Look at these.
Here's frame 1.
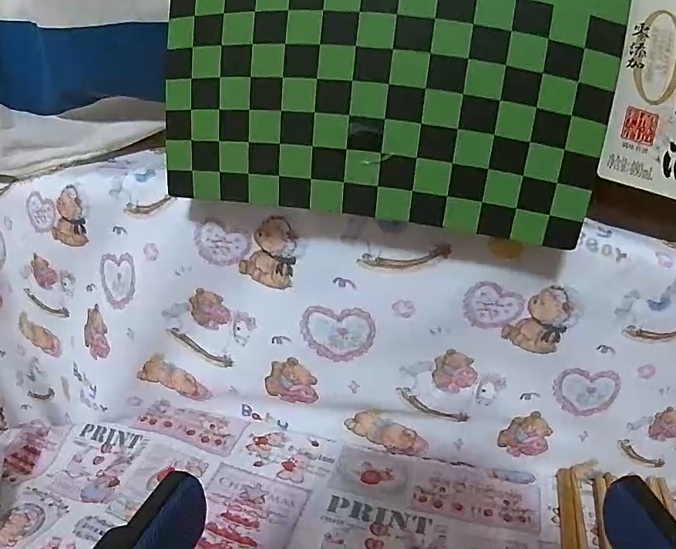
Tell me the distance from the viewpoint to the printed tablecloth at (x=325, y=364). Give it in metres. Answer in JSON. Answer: {"value_m": 0.239}
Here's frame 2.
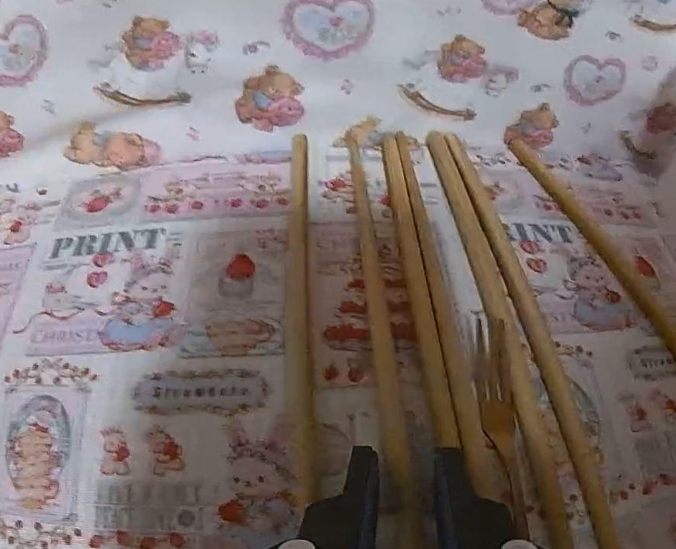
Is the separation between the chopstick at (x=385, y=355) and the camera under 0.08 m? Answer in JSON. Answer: {"value": false}
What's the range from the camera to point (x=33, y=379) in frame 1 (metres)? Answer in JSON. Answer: {"value_m": 0.317}
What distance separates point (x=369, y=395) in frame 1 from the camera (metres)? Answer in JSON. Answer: {"value_m": 0.243}
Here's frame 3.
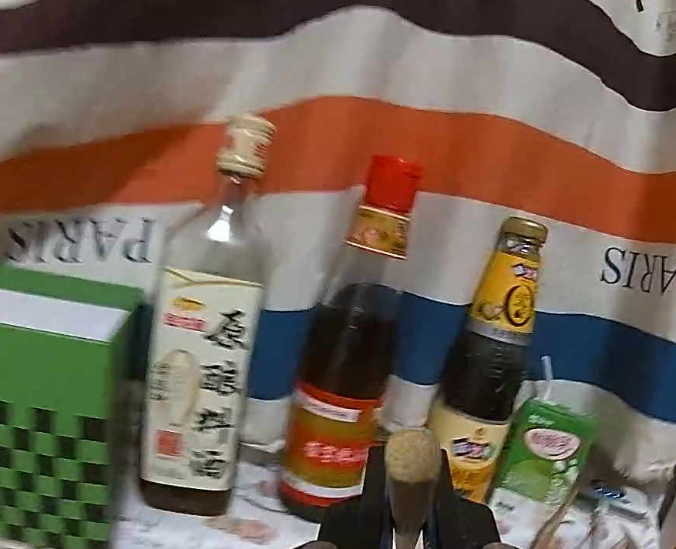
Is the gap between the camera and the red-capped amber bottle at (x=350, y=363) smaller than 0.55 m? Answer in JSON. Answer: {"value": true}
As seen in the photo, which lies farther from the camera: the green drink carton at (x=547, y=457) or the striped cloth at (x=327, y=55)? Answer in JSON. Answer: {"value": "green drink carton"}
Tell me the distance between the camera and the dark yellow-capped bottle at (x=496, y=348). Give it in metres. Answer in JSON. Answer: {"value_m": 0.313}
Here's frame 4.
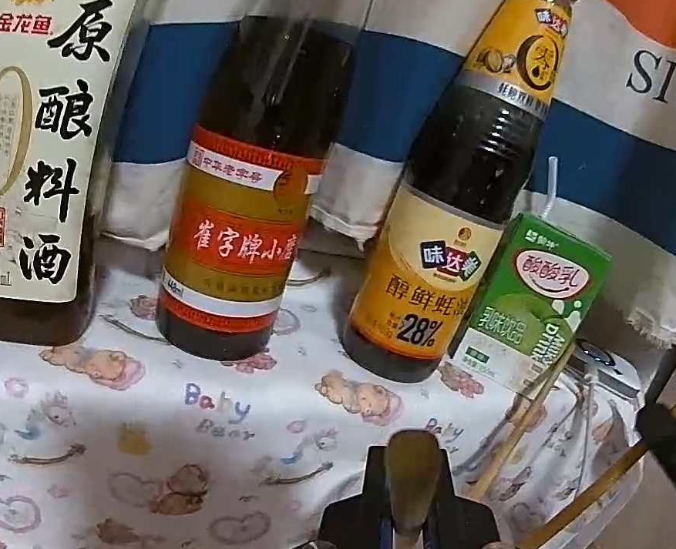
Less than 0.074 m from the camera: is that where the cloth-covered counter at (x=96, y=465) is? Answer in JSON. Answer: {"value": false}
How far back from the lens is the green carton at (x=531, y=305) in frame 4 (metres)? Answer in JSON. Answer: {"value_m": 0.276}
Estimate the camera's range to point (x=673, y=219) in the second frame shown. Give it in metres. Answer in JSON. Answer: {"value_m": 0.204}
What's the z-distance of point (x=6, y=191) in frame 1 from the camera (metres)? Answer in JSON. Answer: {"value_m": 0.250}
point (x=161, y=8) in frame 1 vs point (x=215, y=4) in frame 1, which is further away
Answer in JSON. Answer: {"value": "point (x=161, y=8) in frame 1"}
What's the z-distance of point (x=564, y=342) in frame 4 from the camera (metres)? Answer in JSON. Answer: {"value_m": 0.268}
